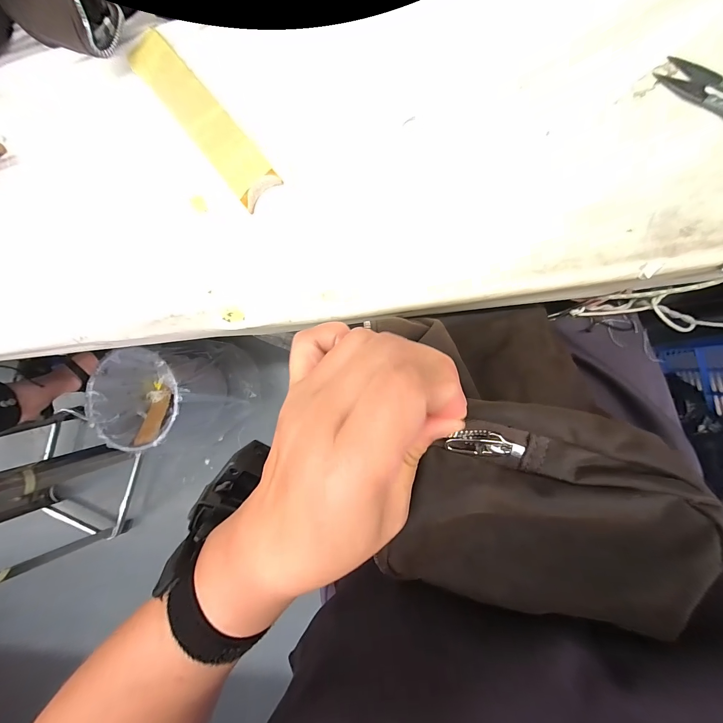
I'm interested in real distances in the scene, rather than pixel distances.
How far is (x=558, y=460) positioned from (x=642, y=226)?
0.182 m

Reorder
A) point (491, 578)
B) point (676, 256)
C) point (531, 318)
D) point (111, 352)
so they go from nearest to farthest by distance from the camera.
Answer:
point (491, 578) < point (676, 256) < point (531, 318) < point (111, 352)

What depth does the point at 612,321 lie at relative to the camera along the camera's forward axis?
321 millimetres

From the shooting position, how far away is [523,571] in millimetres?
147

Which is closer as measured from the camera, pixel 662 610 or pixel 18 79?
pixel 662 610

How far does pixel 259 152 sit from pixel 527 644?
33.7 cm

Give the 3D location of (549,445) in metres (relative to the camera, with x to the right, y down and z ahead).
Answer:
(0.084, 0.037, 0.143)

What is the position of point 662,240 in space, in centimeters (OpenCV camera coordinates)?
(19.8, -8.0, 21.1)

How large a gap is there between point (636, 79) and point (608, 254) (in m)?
0.122

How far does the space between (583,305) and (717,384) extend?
22.94 inches

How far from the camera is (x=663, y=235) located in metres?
0.212

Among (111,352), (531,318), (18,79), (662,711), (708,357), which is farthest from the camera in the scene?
(111,352)

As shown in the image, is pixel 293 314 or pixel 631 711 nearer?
pixel 631 711

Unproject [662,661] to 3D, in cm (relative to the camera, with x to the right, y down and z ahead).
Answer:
(11.5, 11.4, 12.2)

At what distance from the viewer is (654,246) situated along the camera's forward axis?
0.694 feet

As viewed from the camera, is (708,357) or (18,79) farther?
(708,357)

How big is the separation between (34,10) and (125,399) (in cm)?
89.5

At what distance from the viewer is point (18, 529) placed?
1.143 metres

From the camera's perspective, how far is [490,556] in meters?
0.154

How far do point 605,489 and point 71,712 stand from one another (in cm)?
28.8

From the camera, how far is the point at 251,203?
0.810 ft

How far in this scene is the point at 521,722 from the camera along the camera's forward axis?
116mm

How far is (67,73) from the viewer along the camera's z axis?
310mm
